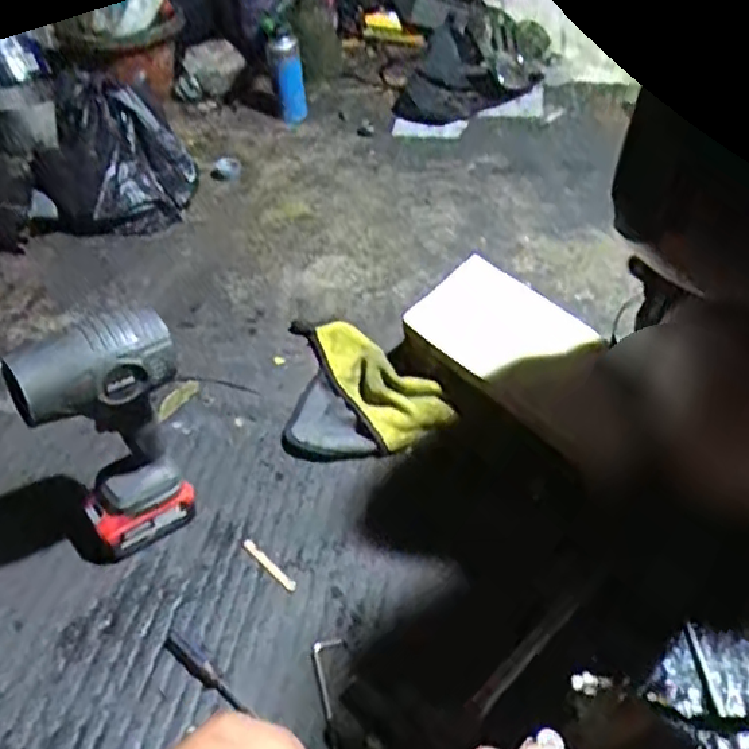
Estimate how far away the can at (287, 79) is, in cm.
155.4
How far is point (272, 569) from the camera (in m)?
0.912
